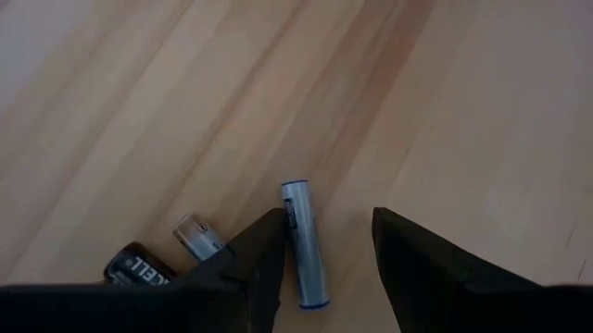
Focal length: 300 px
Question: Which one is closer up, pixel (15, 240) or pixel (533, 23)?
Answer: pixel (15, 240)

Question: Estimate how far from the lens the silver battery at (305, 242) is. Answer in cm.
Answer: 10.1 centimetres

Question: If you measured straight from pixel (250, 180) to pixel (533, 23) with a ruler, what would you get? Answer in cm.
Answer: 14.3 centimetres

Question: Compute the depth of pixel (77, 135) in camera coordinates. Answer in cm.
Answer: 10.4 centimetres

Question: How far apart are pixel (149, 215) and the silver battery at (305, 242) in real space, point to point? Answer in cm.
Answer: 5.4 centimetres

